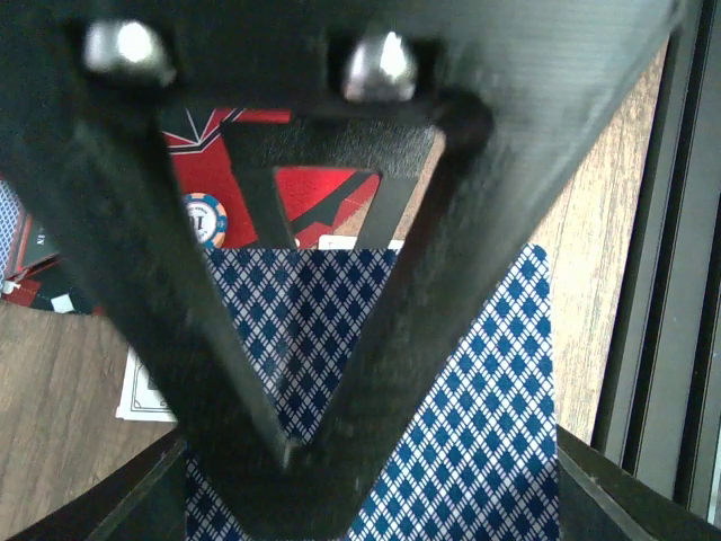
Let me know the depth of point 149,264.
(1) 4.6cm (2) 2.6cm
1

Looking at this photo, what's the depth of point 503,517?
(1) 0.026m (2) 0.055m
2

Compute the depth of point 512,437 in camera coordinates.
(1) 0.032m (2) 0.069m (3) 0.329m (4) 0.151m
2

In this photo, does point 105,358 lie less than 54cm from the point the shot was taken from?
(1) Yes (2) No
1

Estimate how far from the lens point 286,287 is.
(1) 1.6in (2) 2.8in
2

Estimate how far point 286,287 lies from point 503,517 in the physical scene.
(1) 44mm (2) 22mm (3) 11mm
1

